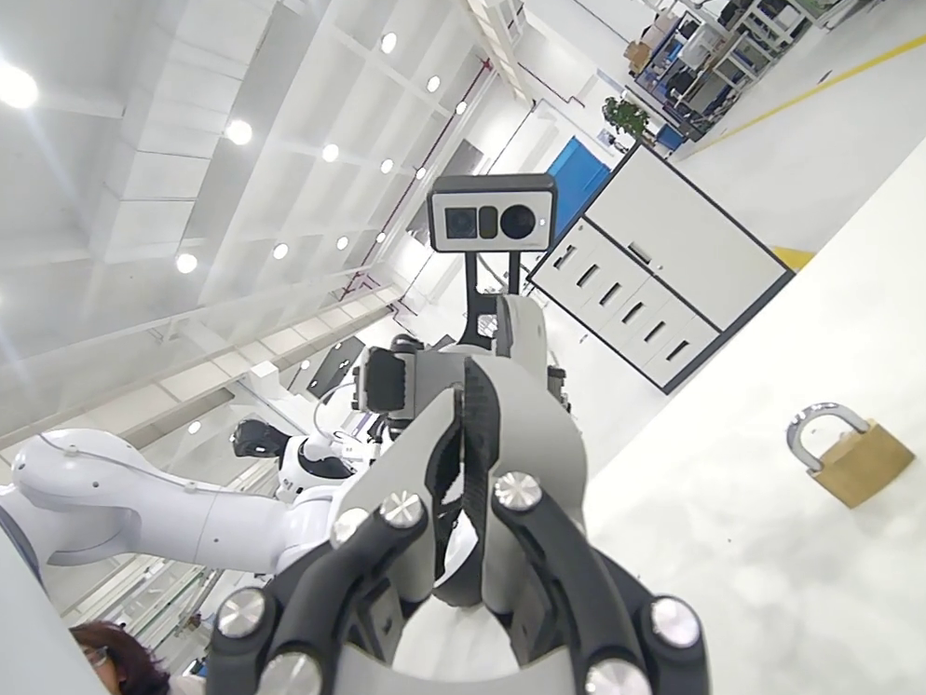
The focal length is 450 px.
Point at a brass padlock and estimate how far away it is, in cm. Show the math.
Location: (868, 458)
Endpoints: (800, 412), (886, 485)
Size in pixels = √((886 - 800)² + (485 - 412)²) = 113 px
True size ≈ 6.1 cm
Distance from the camera = focal length · true size / size in pixels = 450 · 6.1 / 113 = 24.3 cm
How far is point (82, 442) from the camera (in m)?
0.482
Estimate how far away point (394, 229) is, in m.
6.125
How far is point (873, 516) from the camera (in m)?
0.224
